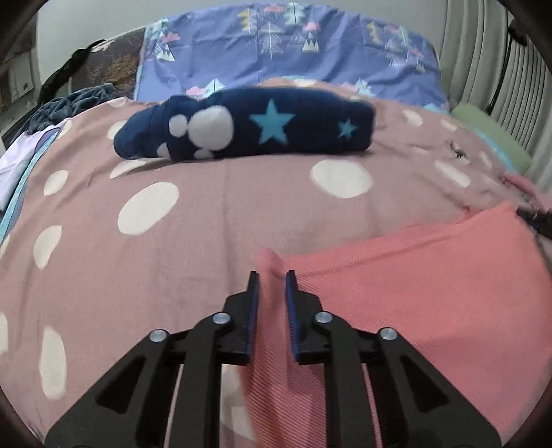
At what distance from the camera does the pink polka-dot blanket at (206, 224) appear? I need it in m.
0.173
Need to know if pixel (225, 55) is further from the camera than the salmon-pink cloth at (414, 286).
yes
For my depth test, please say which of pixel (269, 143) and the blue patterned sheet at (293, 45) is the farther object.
blue patterned sheet at (293, 45)
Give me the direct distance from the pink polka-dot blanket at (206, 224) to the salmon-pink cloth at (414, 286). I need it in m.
0.175
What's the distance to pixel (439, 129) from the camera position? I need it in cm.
45.9
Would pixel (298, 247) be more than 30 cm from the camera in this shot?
no
